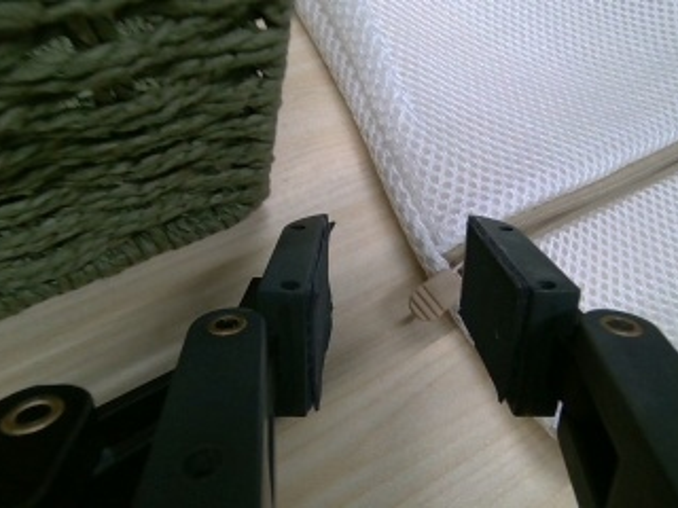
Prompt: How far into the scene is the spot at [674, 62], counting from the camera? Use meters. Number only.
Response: 0.188

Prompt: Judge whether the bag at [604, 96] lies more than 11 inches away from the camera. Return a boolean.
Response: false

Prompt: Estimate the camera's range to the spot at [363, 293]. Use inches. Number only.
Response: 5.5

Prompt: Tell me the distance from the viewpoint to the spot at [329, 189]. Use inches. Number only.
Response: 6.0

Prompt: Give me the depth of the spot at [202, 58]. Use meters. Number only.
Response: 0.080

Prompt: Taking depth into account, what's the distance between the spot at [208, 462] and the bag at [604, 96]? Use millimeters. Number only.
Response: 193

